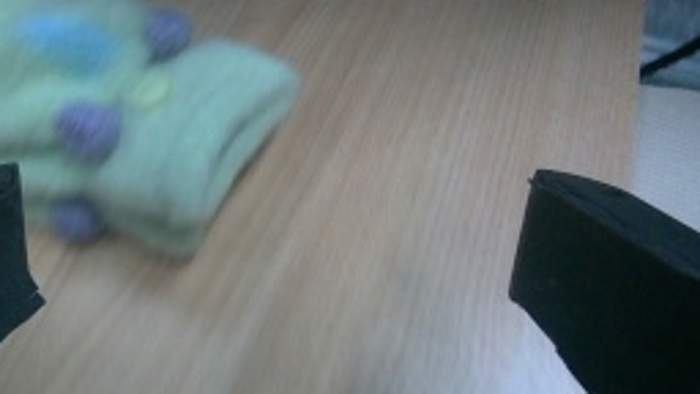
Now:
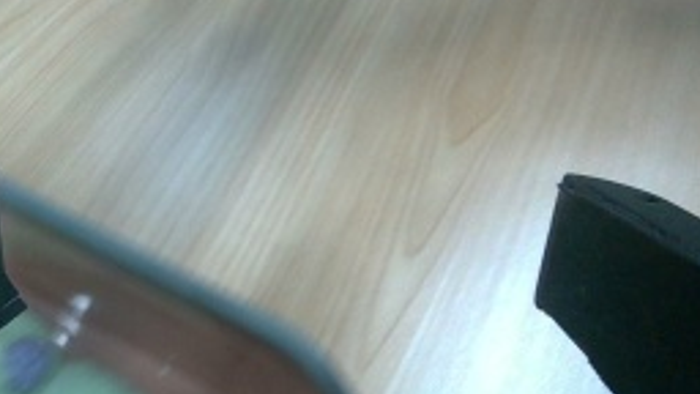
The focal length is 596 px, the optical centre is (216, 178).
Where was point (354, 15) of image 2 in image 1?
hidden
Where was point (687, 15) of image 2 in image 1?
[493, 33]
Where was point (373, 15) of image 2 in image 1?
hidden
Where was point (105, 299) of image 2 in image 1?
out of view
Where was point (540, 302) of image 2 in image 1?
on the gripper
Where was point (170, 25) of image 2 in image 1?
out of view
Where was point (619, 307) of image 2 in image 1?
on the gripper
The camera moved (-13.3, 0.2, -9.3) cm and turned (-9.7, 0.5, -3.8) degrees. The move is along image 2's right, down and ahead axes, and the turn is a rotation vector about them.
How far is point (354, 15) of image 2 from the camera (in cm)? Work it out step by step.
Same point in image 1: hidden, so can't triangulate
Depth ≈ 29.9 cm
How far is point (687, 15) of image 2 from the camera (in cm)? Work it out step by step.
Same point in image 1: (493, 33)
Lens distortion: small
With the camera's turn undone = (493, 33) rotated by (9.7, -0.5, 3.8) degrees = (515, -59)
Parallax in x = 515 - 687 = -172 px
Pixels from centre = 515 - 216 = 299 px
Depth = (focal length × move right - pixels from centre × move ahead) / parallax = (596 × (-13.3) - 299 × (-9.3)) / (-172) = (-7926.8 - (-2780.7)) / (-172) = -5146.1 / (-172) = 29.9 cm
